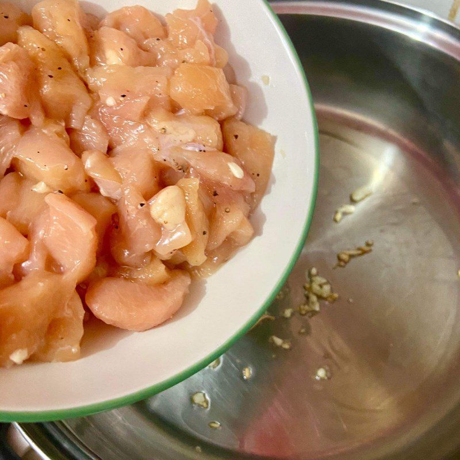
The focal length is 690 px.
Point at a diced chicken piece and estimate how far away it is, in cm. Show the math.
Location: (136, 301)
Edges: (88, 305), (184, 296)
Apparent span = √((184 − 88)² + (305 − 296)²) = 96 px
True span ≈ 3.6 cm
Depth = focal length × true span / apparent span = 690 × 3.6 / 96 = 25.9 cm
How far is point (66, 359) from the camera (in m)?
0.247
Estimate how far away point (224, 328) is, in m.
0.255
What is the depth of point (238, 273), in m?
0.268
